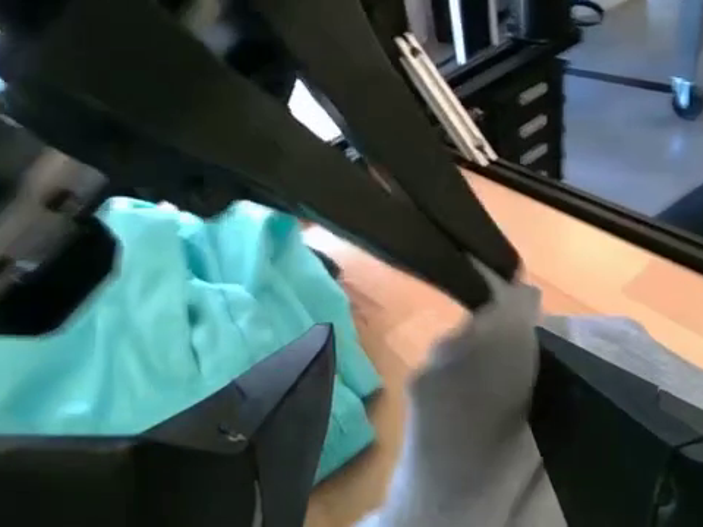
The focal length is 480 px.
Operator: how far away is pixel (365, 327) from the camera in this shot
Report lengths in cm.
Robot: Its depth is about 35.3 centimeters.
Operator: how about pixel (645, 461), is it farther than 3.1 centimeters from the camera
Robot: Yes.
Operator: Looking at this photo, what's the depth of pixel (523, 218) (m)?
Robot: It's about 0.393 meters away.
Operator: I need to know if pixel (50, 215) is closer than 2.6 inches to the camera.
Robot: No.
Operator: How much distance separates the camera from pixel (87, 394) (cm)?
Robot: Its depth is about 25.7 centimeters.
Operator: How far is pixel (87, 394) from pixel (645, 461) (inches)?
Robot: Around 10.6 inches.
